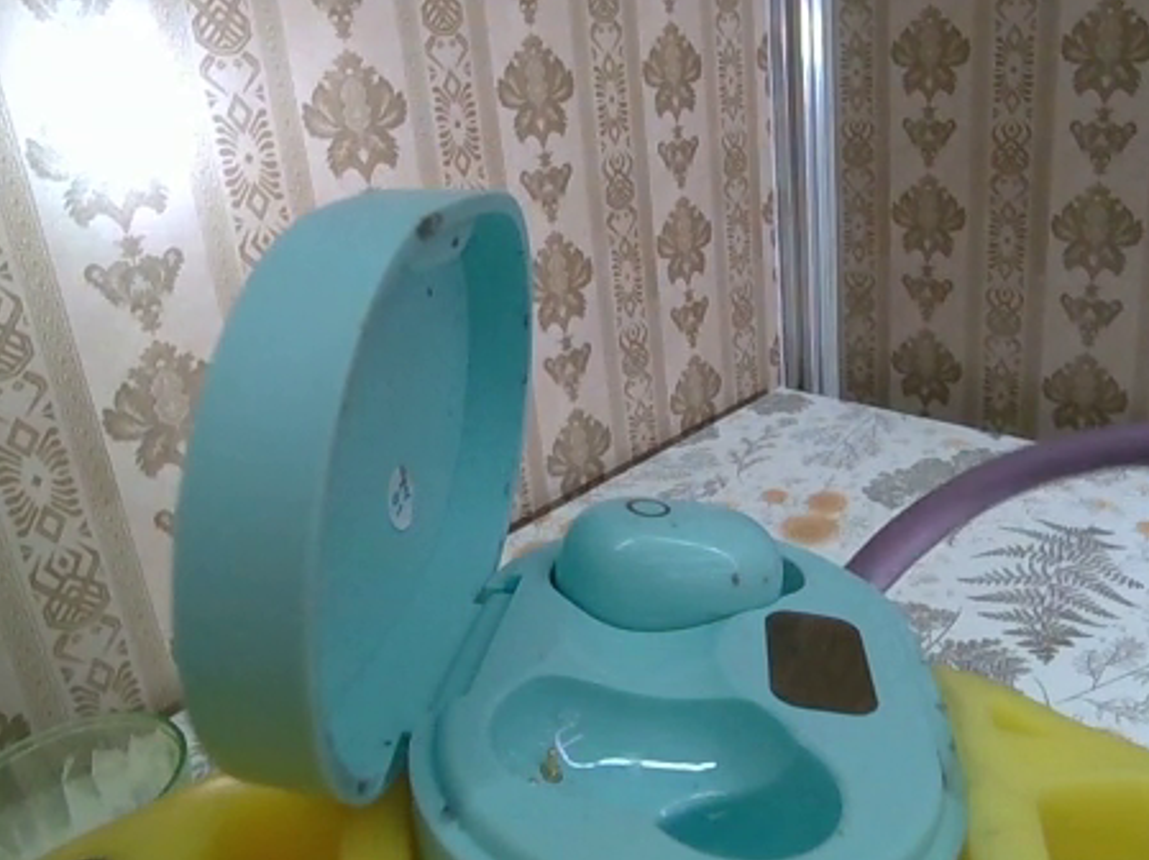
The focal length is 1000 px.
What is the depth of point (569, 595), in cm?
8.9
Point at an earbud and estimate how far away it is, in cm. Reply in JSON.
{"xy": [646, 564], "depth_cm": 8.6}
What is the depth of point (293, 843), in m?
0.068
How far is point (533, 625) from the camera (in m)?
0.083
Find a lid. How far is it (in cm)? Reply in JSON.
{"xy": [282, 528], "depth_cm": 5.0}
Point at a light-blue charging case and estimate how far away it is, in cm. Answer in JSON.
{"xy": [720, 802], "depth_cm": 6.9}
